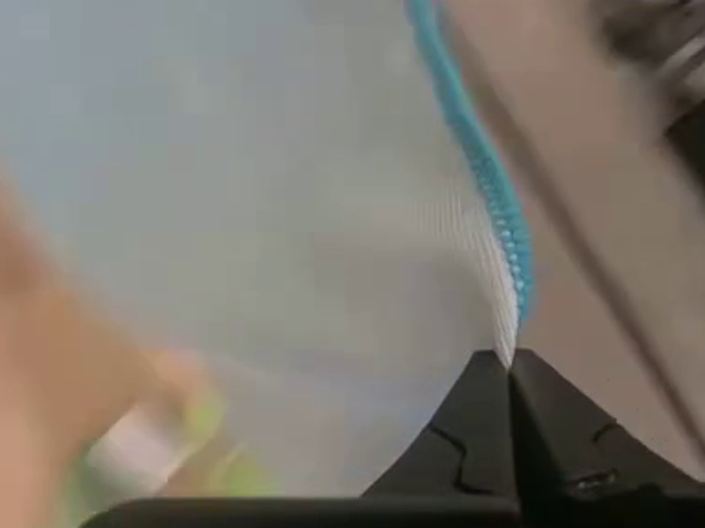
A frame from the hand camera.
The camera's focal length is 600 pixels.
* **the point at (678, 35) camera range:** 2594 millimeters
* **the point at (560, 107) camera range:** 2194 millimeters
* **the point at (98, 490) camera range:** 382 millimeters
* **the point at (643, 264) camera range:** 2003 millimeters
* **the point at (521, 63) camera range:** 2213 millimeters
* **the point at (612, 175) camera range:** 2145 millimeters
